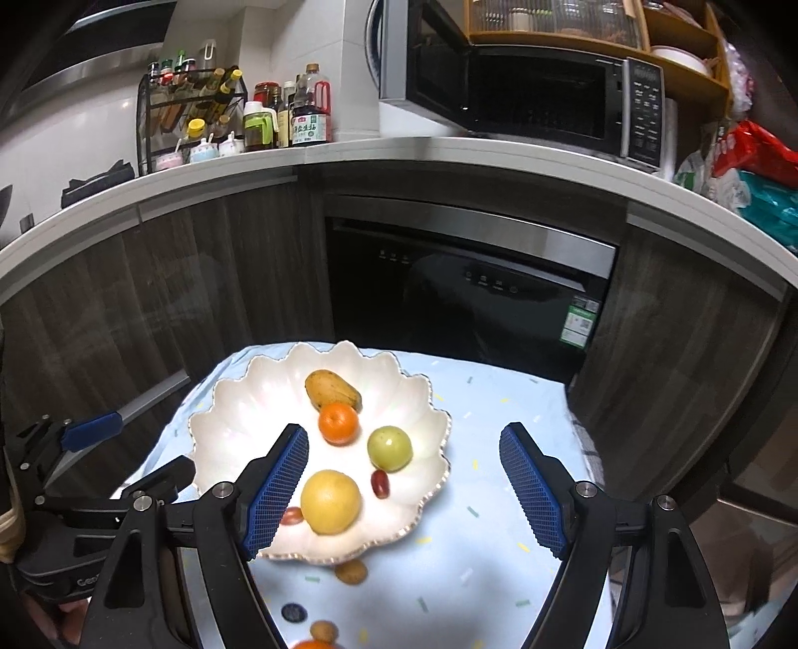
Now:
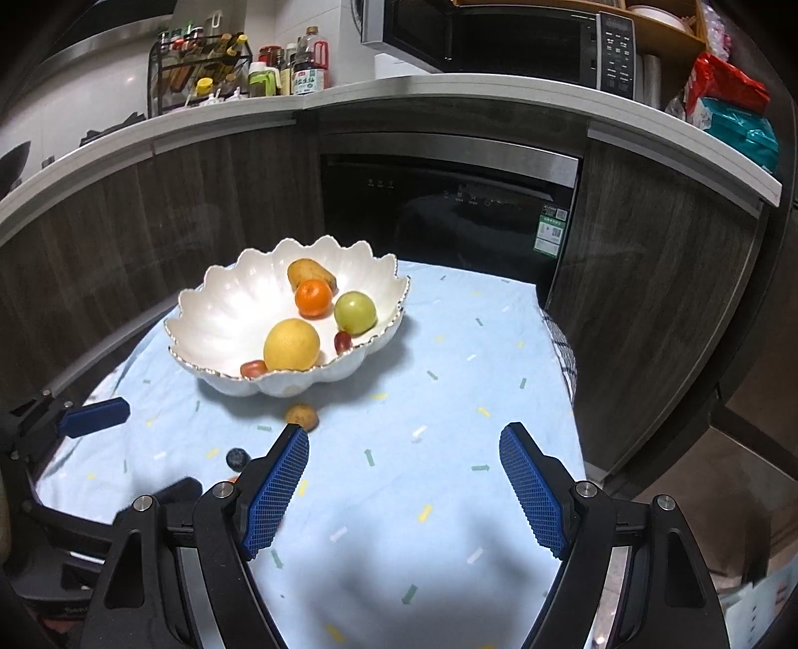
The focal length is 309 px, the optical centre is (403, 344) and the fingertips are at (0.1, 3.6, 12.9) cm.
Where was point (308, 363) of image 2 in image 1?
[351, 520]
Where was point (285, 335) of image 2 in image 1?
[326, 496]
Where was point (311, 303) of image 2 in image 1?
[338, 431]
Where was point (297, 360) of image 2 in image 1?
[340, 522]
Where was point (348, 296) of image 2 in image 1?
[383, 433]
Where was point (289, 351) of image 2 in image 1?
[332, 515]
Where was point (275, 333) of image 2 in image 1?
[314, 490]
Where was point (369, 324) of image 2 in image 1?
[406, 461]
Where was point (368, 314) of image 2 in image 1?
[404, 451]
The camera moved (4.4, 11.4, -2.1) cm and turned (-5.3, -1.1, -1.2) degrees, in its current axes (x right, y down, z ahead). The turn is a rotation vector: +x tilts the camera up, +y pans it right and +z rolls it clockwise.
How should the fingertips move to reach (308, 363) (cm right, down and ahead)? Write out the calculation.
Match in image 1: (351, 520)
Lens distortion: too large to triangulate
Estimated depth ≈ 27.8 cm
Right of the camera ≈ -8.8 cm
Down from the camera ≈ 1.7 cm
Offset = (right, down, depth) - fingertips = (-8.8, 1.7, 27.8) - (0.1, 3.6, 12.9) = (-8.9, -1.9, 14.9) cm
Is that point where the fingertips would close? no
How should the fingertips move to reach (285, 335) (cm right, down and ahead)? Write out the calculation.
Match in image 1: (326, 496)
Lens distortion: too large to triangulate
Estimated depth ≈ 26.9 cm
Right of the camera ≈ -10.8 cm
Down from the camera ≈ -0.8 cm
Offset = (right, down, depth) - fingertips = (-10.8, -0.8, 26.9) - (0.1, 3.6, 12.9) = (-10.9, -4.4, 14.0) cm
Is that point where the fingertips would close? no
